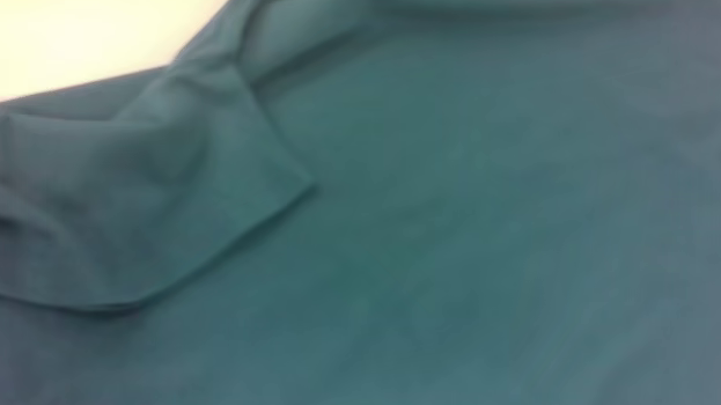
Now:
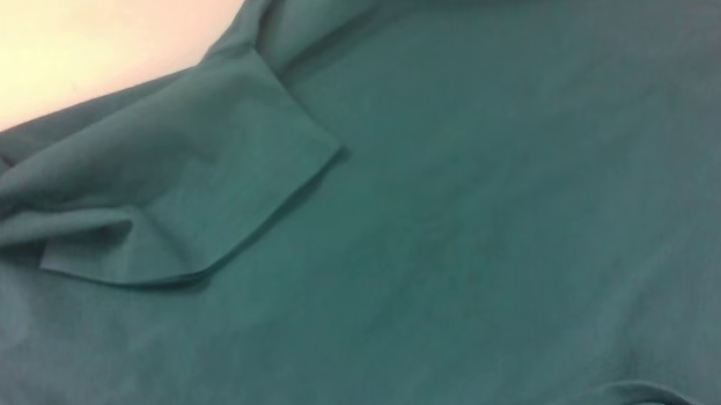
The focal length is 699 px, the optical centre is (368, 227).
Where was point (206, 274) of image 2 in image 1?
[140, 306]
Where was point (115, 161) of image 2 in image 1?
[51, 167]
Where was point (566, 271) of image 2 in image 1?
[541, 343]
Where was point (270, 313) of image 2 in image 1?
[210, 364]
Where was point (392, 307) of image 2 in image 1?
[349, 368]
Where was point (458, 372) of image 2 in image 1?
out of view
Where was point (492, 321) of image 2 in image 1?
[458, 394]
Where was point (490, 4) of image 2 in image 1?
[483, 35]
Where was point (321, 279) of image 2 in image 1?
[272, 328]
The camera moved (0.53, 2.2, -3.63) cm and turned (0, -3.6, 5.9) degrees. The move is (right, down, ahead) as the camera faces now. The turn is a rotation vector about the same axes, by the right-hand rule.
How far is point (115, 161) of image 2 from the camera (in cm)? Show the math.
Same point in image 1: (51, 167)
Lens distortion: small
Without the rotation = (51, 167) rotated by (0, 3.6, -5.9) degrees = (98, 198)
Parallax in y = 198 - 161 = 37 px
Pixels from centre = 198 - 227 = -29 px
Depth = (focal length · move down - pixels from centre · move ahead) / parallax = (699 · 2.2 - (-29) · (-3.63)) / 37 = (1537.8 - 105.27) / 37 = 1432.53 / 37 = 38.7 cm
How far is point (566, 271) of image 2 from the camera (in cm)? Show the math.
Same point in image 1: (541, 343)
Lens distortion: small
Without the rotation = (541, 343) rotated by (0, 3.6, -5.9) degrees = (600, 324)
Parallax in y = 324 - 271 = 53 px
Pixels from centre = 324 - 227 = 97 px
Depth = (focal length · move down - pixels from centre · move ahead) / parallax = (699 · 2.2 - 97 · (-3.63)) / 53 = (1537.8 - (-352.11)) / 53 = 1889.91 / 53 = 35.7 cm
